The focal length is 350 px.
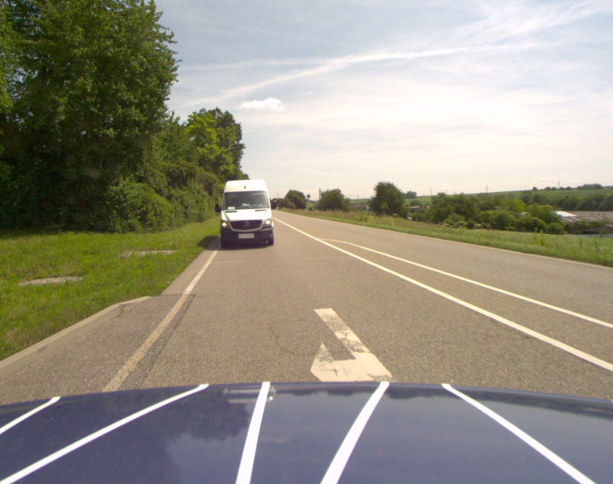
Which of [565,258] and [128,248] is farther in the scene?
[128,248]

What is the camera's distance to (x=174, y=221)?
69.4 feet

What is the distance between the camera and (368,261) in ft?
32.7

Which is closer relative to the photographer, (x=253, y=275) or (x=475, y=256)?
(x=253, y=275)

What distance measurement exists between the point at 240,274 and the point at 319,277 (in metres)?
1.95

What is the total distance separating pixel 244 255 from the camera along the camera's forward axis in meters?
11.4

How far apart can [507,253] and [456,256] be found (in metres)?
2.07

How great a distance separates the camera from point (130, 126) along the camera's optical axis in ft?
48.3

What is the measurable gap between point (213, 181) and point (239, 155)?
2990 centimetres

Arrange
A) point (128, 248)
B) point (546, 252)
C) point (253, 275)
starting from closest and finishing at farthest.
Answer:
point (253, 275) → point (546, 252) → point (128, 248)

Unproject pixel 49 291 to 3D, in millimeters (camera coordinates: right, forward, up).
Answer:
(-5254, 6695, -1022)

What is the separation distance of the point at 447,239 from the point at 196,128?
4578 centimetres

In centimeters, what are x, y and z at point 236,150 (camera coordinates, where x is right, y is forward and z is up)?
(-1373, 6494, 1765)

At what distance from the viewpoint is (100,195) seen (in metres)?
14.7

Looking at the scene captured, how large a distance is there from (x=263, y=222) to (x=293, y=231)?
7031 millimetres

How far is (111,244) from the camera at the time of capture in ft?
41.6

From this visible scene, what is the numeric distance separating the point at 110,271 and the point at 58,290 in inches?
84.9

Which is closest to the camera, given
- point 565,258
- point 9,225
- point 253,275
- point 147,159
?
point 253,275

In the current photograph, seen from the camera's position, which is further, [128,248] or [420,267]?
[128,248]

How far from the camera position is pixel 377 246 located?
13.5 meters

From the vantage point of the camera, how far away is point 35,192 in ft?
49.5

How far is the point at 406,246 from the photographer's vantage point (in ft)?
44.9

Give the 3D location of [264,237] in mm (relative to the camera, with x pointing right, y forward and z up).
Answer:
(-1543, 12179, 186)
